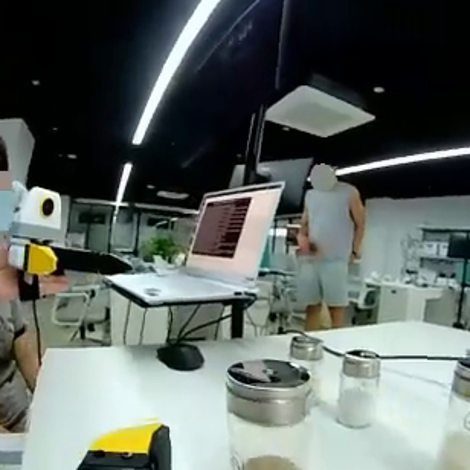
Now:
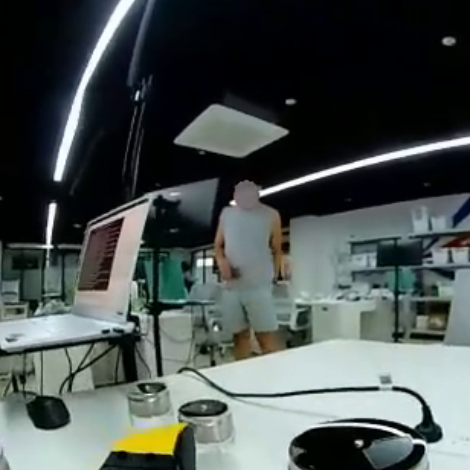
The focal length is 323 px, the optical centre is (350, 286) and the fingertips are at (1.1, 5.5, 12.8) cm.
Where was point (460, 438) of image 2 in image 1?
out of view
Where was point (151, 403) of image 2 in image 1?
[310, 351]
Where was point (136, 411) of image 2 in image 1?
[296, 355]
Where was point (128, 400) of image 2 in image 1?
[291, 347]
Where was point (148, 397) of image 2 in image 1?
[308, 346]
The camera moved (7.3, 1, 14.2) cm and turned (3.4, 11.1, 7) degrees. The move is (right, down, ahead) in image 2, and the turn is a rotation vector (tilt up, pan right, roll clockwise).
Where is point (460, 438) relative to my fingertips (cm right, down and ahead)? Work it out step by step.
Match in image 1: out of view, so can't triangulate
Estimated depth ≈ 33.5 cm
Right of the camera ≈ 12.9 cm
Down from the camera ≈ 18.0 cm
Offset = (right, down, depth) − fingertips = (12.9, 18.0, 33.5) − (1.1, 5.5, 12.8) = (11.8, 12.5, 20.7) cm
Would the fingertips close on that exact spot? no
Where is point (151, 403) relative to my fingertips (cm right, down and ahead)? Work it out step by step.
Match in image 1: (310, 351)
Lens distortion: too large to triangulate
Estimated depth ≈ 24.3 cm
Right of the camera ≈ -18.4 cm
Down from the camera ≈ 10.9 cm
Offset = (right, down, depth) − fingertips = (-18.4, 10.9, 24.3) − (1.1, 5.5, 12.8) = (-19.5, 5.4, 11.5) cm
Would the fingertips close on that exact spot? no
